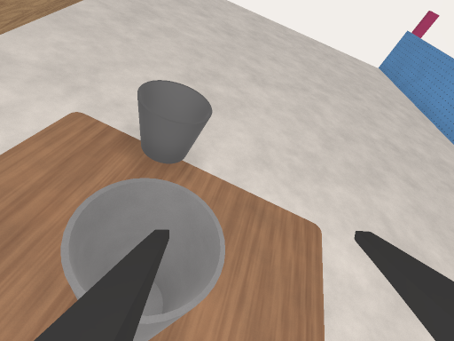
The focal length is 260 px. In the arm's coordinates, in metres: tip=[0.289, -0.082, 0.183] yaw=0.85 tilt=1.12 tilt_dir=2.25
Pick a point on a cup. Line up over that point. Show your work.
Cup: pixel (129, 223)
Spot straight below the gripper: (176, 335)
Offset right in the picture ≈ -0.056 m
Offset up in the picture ≈ 0.045 m
Picture right, in the arm's axes = (cos(yaw), sin(yaw)) = (cos(0.85), sin(0.85)) = (0.660, 0.751)
Picture up, in the arm's axes = (-sin(yaw), cos(yaw)) = (-0.751, 0.660)
Move = offset right × picture right + offset up × picture up = -0.056 × (0.660, 0.751) + 0.045 × (-0.751, 0.660) = (-0.071, -0.012) m
Goal = tip + move = (0.289, -0.082) + (-0.071, -0.012) = (0.218, -0.094) m
Distance to move = √((-0.071)² + (-0.012)²) = 0.072 m
Lined up before the move (within 0.02 m)? 0.072 ≥ 0.02, so no
